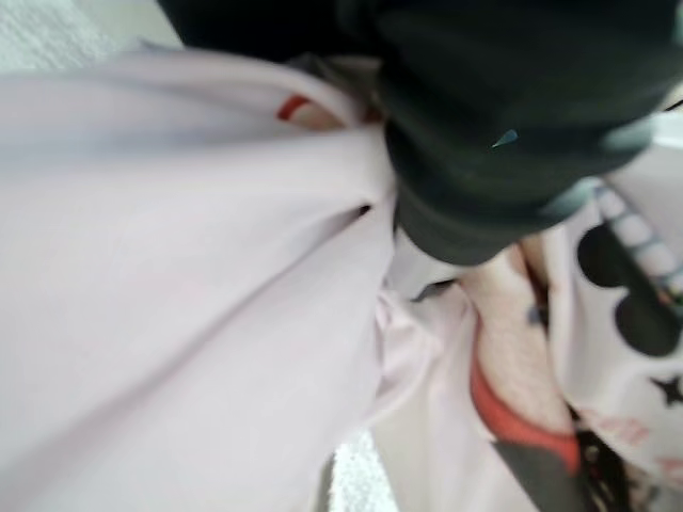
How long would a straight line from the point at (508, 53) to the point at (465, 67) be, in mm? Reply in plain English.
The segment joining the point at (508, 53) and the point at (465, 67) has a length of 8 millimeters.
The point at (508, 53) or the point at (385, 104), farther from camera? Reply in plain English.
From the camera's viewpoint, the farther of the point at (508, 53) and the point at (385, 104) is the point at (385, 104).
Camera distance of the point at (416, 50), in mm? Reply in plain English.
Seen from the camera, the point at (416, 50) lies at a depth of 69 millimeters.
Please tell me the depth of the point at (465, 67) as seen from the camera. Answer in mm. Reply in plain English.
Judging by eye, the point at (465, 67) is 66 millimeters from the camera.
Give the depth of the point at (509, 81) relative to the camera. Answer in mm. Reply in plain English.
Relative to the camera, the point at (509, 81) sits at a depth of 64 millimeters.
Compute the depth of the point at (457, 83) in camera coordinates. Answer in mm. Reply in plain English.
The distance from the camera to the point at (457, 83) is 70 millimeters.
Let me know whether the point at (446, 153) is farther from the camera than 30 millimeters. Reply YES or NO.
YES
